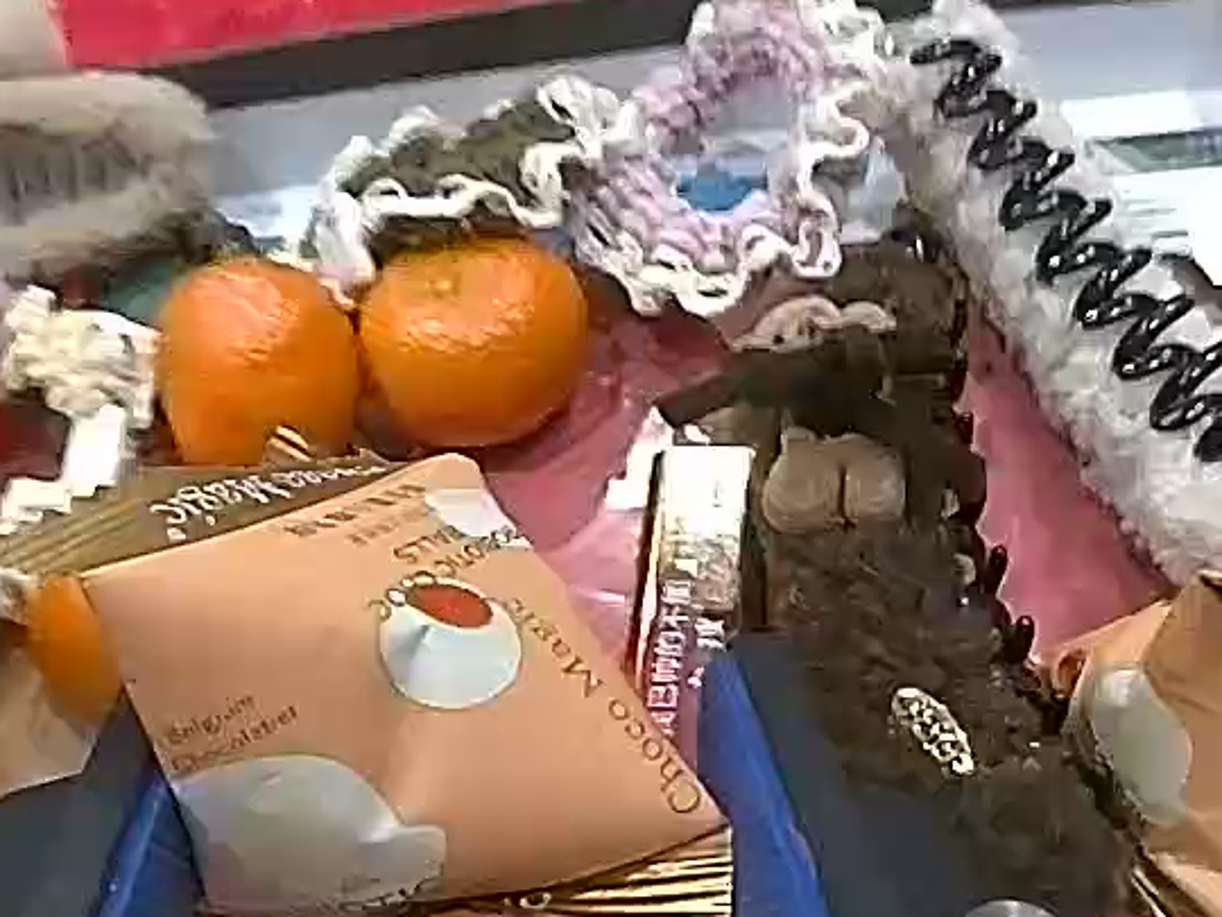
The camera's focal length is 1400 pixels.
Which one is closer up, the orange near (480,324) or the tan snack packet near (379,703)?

The tan snack packet

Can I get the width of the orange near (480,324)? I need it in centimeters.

3.7 centimeters

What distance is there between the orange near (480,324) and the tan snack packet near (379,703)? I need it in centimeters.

12.9 centimeters

